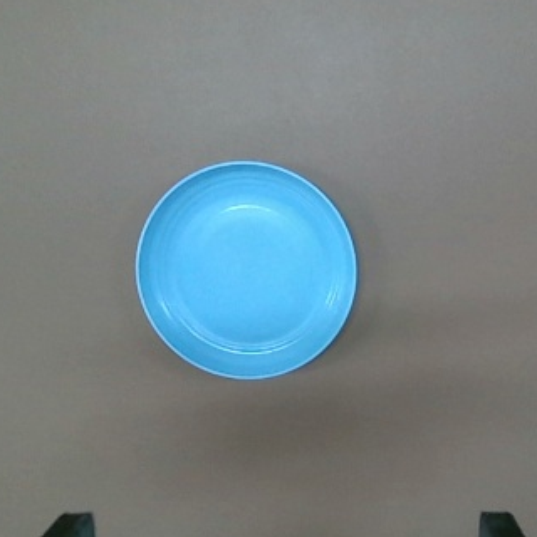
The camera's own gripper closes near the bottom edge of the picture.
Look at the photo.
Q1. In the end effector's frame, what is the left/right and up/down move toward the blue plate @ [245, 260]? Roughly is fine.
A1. 0.07 metres left and 0.04 metres up.

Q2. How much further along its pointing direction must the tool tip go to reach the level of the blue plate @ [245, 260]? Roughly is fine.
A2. 0.44 metres.

